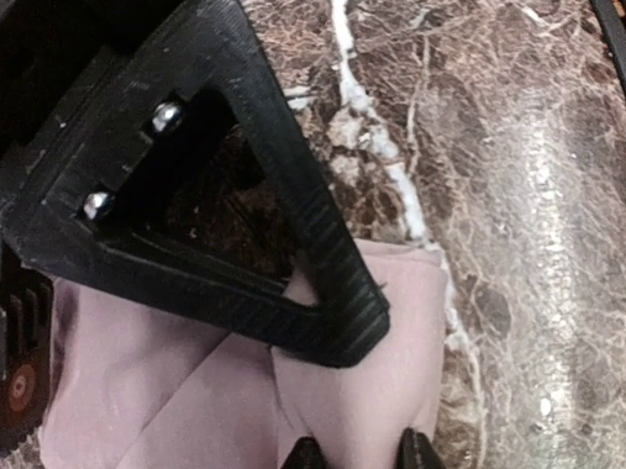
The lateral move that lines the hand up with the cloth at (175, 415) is 2.2 inches to the left.
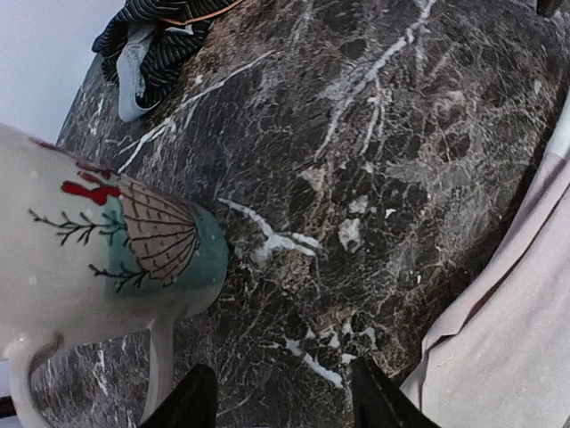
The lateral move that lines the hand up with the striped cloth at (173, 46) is 3.5 inches to the left.
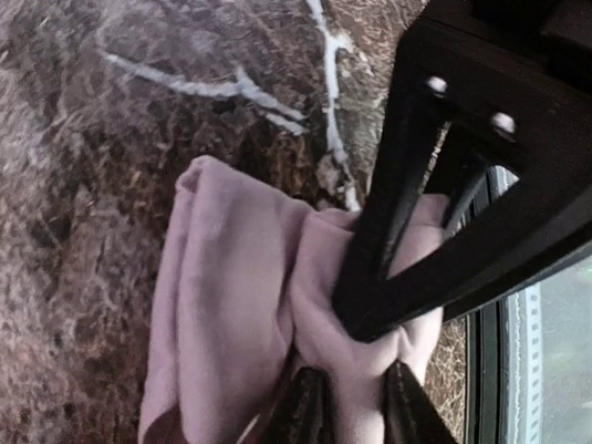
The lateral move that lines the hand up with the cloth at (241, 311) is 1.1 inches to the left.
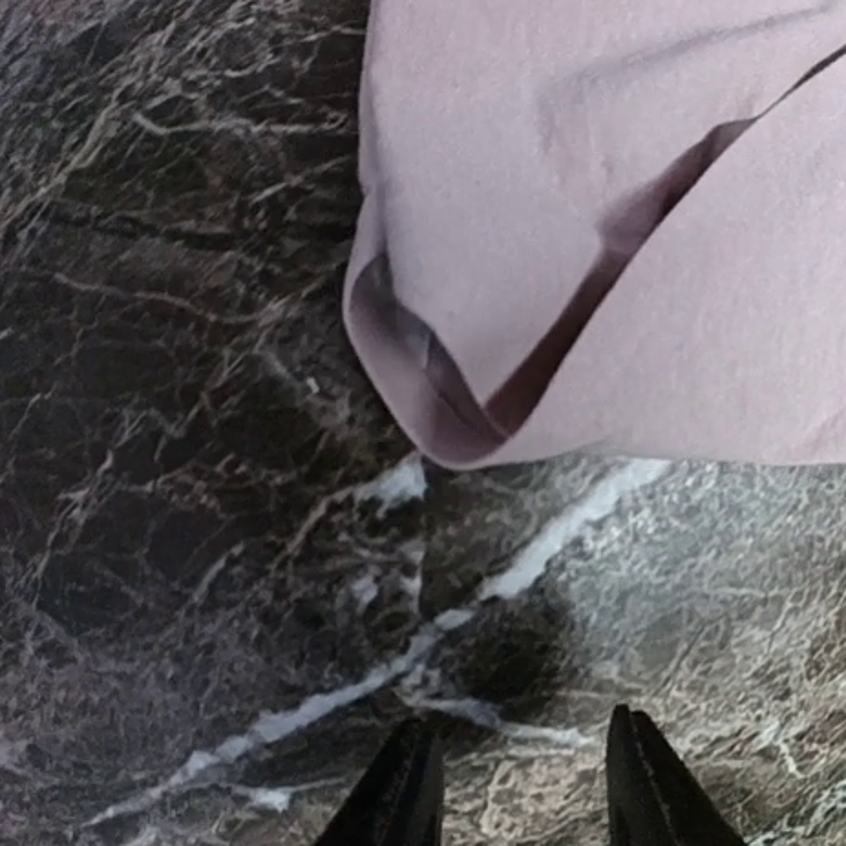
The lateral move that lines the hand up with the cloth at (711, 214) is 1.2 inches to the right.
